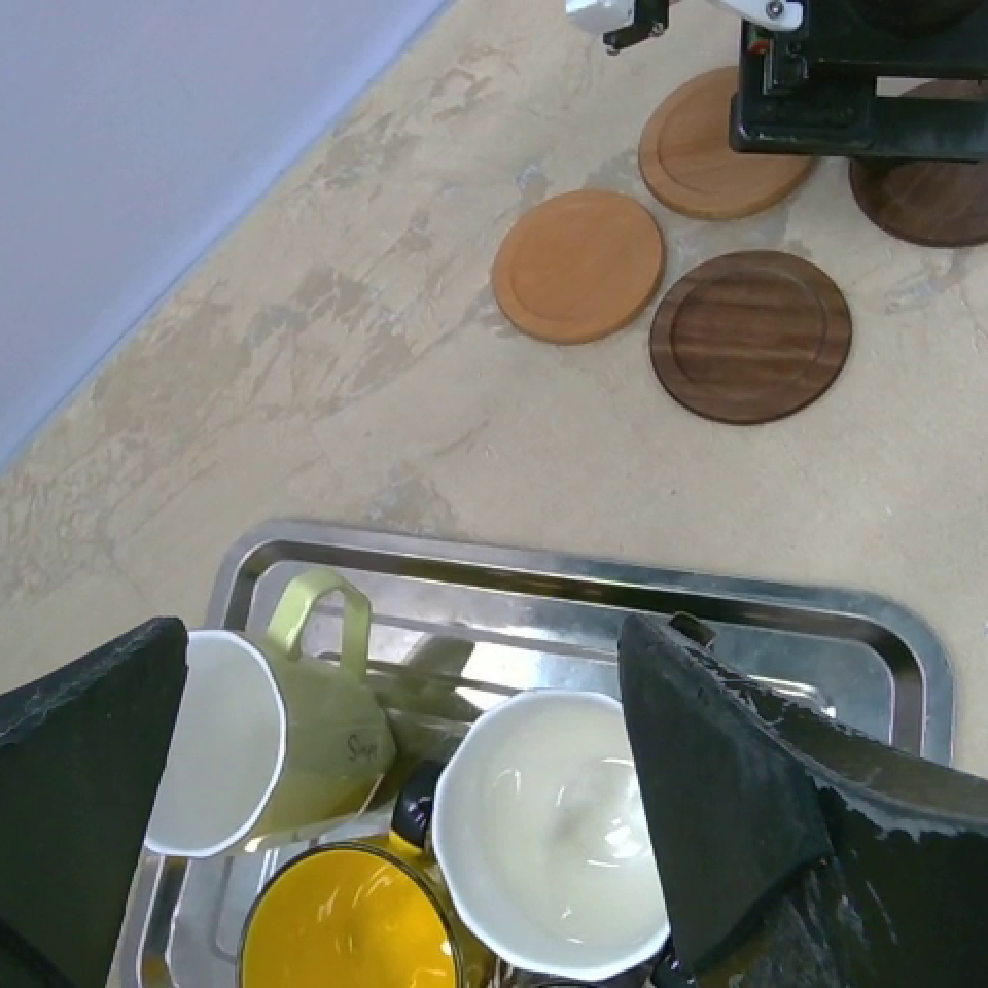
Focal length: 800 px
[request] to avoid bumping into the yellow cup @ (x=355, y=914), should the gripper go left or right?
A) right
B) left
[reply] A
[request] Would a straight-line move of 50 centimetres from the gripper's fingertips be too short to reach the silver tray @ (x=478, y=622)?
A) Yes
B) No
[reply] B
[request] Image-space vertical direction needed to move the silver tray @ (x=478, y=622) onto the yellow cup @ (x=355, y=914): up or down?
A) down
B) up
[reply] A
